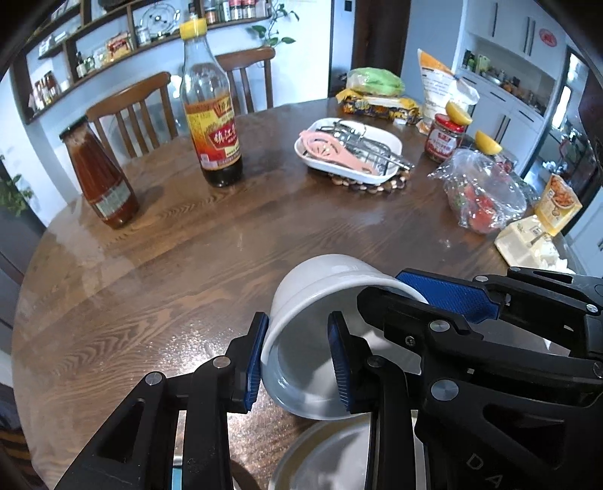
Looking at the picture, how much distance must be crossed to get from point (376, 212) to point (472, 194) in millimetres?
137

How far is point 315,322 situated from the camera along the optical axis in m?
0.137

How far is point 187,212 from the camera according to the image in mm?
295

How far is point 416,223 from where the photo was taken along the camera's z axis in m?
0.283

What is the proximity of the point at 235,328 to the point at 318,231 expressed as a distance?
0.144m

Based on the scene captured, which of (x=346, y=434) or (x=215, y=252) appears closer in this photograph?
(x=346, y=434)

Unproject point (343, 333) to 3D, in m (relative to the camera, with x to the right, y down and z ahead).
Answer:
(0.019, 0.033, 0.096)

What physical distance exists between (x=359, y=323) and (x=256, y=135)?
1.365ft

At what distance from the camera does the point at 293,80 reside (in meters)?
1.103

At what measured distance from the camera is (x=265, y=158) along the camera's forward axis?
1.192ft

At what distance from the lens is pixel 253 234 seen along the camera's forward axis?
10.70 inches

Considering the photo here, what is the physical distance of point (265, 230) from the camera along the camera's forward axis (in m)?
0.274

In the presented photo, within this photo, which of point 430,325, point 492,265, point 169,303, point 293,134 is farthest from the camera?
point 293,134

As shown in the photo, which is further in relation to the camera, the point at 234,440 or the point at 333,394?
the point at 234,440

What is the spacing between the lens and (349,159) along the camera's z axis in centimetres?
28.8

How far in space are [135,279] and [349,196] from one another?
303mm

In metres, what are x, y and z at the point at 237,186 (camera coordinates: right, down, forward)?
(-0.092, -0.105, 0.322)

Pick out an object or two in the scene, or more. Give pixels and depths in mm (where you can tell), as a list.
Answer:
- white tray (351, 151): 299 mm
- wooden bench (189, 264): 248 mm
- sauce jar (100, 177)
- white bowl (320, 294): 84 mm
- metal dish (324, 460)
- tall vinegar bottle (209, 109): 216 mm
